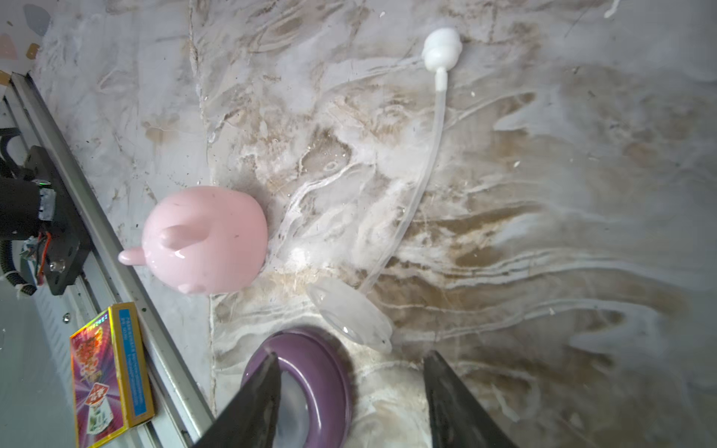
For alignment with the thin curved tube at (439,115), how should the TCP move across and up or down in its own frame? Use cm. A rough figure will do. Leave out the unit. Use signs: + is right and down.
+4, -8
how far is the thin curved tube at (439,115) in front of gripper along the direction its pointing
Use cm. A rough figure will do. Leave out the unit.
8
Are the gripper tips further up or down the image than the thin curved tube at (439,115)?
down
